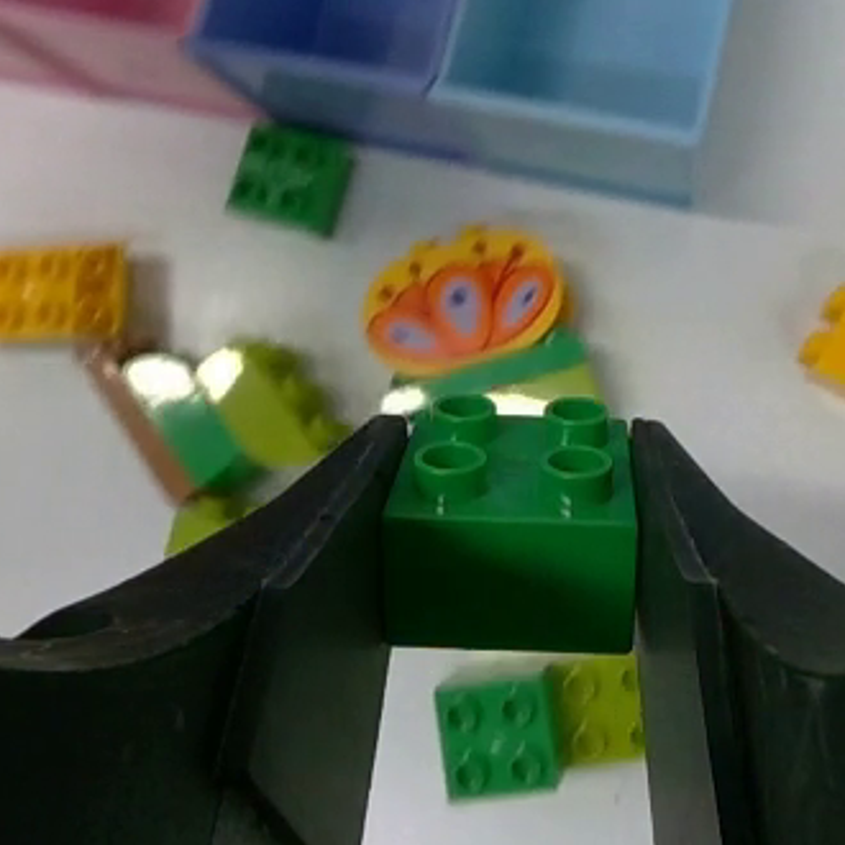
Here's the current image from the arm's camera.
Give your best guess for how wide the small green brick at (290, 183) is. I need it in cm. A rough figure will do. 4
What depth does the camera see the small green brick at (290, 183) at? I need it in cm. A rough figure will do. 33
